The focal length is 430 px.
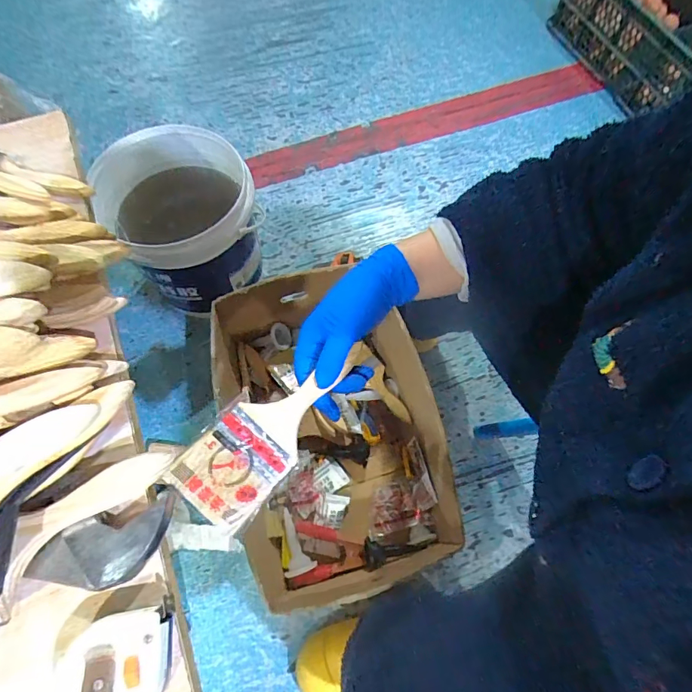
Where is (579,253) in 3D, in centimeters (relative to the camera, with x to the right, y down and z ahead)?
(19.8, -7.8, 36.1)

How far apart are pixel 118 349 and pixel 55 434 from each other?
0.127m

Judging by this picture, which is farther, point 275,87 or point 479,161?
point 275,87

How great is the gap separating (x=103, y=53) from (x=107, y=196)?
0.843 metres

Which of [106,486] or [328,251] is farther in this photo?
[328,251]

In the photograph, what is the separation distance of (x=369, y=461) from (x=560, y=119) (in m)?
1.017

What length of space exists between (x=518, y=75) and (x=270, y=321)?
3.407 feet

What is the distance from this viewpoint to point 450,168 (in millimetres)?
1058

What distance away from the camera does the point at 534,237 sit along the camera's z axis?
1.189 ft

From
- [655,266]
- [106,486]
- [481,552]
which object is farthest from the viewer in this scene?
[481,552]

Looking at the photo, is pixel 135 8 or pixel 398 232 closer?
pixel 398 232

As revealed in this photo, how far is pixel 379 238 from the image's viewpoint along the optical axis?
96.9 cm

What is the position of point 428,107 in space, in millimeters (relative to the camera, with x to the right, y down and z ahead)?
(214, -620, 1127)

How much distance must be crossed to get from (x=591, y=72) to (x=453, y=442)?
42.41 inches

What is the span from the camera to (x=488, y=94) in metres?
1.168

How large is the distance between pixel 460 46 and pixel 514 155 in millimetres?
390

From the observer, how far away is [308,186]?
1.019 m

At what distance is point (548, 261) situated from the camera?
14.59 inches

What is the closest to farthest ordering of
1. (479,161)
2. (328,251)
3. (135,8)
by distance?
(328,251) → (479,161) → (135,8)

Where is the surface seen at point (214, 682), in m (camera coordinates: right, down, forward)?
(-0.201, 0.516, 0.650)

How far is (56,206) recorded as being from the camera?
40.9 cm

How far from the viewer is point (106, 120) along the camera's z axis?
115.5 centimetres

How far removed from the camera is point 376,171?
103.9 centimetres
